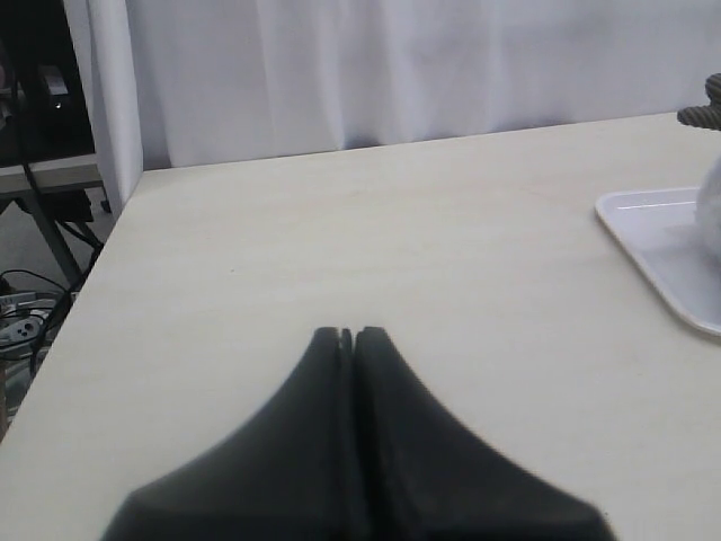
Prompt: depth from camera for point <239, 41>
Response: 59.1cm, roughly.

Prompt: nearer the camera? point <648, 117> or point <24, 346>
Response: It looks like point <648, 117> is nearer.

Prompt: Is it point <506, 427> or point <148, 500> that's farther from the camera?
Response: I think point <506, 427>.

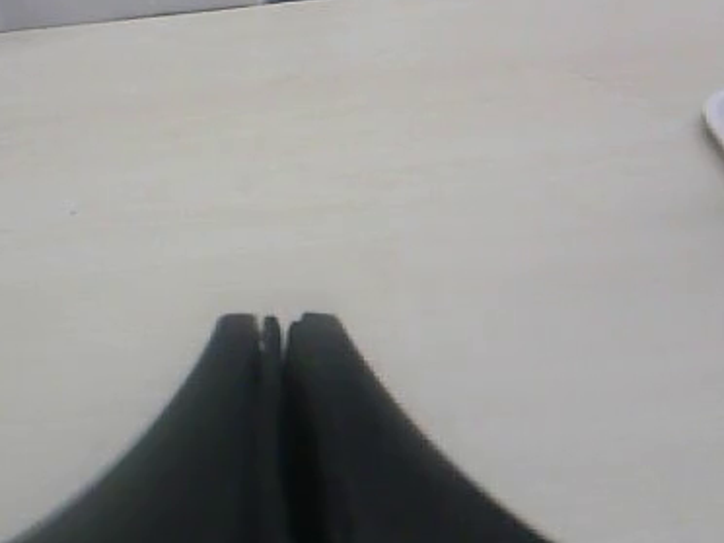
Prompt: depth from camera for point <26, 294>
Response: 42.1cm, roughly.

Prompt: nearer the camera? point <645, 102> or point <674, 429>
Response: It looks like point <674, 429> is nearer.

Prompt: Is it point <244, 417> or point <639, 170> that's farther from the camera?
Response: I think point <639, 170>.

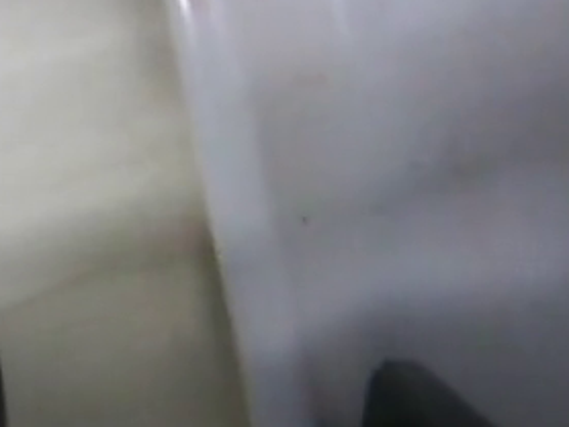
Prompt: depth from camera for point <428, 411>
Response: 10.5cm, roughly.

